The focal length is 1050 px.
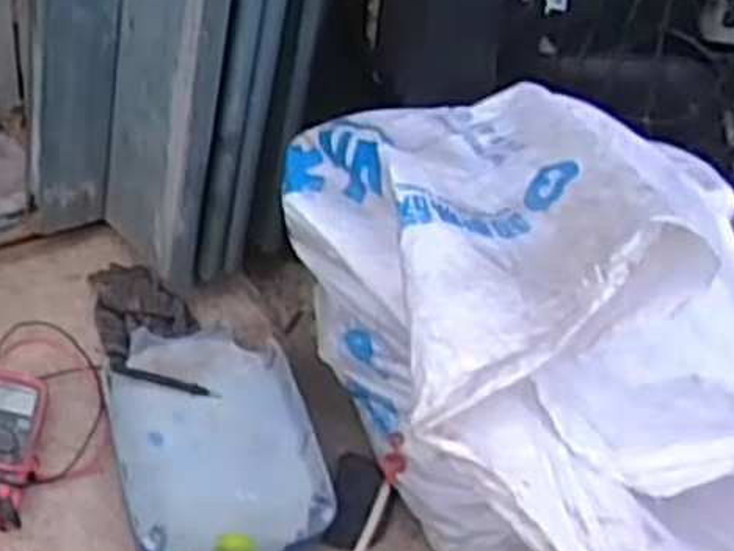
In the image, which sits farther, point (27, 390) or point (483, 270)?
point (27, 390)

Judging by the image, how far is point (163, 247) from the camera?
1.037 meters

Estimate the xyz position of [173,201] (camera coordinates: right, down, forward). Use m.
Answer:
(-0.186, -0.071, 0.989)

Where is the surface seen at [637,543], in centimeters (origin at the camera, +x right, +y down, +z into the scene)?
(14.6, 14.7, 61.6)

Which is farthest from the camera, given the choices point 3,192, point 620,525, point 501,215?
point 3,192

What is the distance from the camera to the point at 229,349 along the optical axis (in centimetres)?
104.0

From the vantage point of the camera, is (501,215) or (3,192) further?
(3,192)

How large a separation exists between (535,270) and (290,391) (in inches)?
14.93

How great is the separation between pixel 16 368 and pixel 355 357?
1.112ft

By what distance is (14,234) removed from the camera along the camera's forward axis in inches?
43.18

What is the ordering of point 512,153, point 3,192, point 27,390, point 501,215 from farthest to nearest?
1. point 3,192
2. point 27,390
3. point 512,153
4. point 501,215

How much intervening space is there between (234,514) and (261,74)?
401 mm

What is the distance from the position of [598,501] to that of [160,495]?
45.7cm

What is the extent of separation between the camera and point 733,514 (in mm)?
748

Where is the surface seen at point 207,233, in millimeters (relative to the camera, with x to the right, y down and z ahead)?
(-157, -42, 1021)

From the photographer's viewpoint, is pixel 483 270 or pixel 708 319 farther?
pixel 708 319

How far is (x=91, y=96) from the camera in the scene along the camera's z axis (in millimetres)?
1003

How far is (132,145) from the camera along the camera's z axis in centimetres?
102.3

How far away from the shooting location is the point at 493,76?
956mm

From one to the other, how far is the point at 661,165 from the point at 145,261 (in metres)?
0.509

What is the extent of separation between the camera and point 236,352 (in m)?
1.041

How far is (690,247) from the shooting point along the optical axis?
60.5cm

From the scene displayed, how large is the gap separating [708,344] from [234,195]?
444mm
